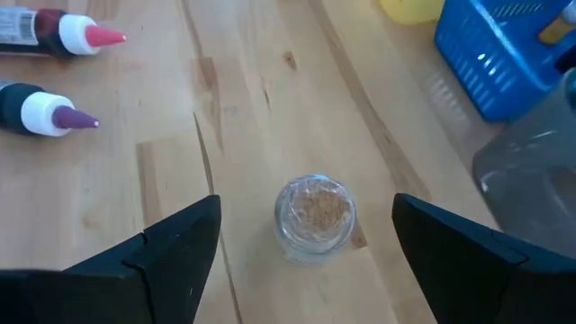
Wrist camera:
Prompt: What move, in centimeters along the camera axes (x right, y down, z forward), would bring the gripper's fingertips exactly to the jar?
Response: (0.3, 0.3, 2.2)

